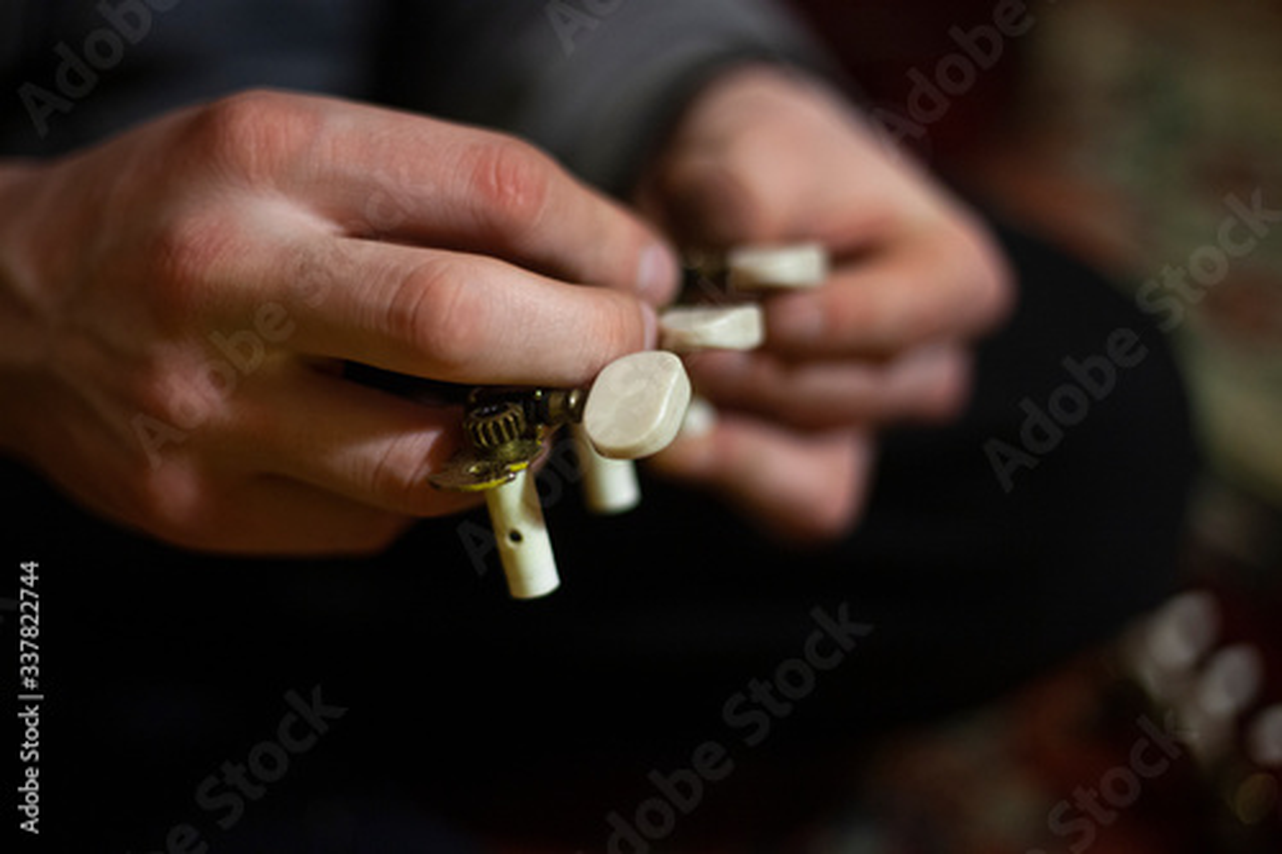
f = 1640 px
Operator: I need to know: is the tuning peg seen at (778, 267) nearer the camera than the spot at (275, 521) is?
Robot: No
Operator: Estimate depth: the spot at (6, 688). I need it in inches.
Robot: 13.3in
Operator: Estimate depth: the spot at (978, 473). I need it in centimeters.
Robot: 39.0cm
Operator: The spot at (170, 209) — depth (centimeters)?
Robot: 23.2cm
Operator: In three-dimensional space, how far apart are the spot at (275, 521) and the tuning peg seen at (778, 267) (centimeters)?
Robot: 10.1cm
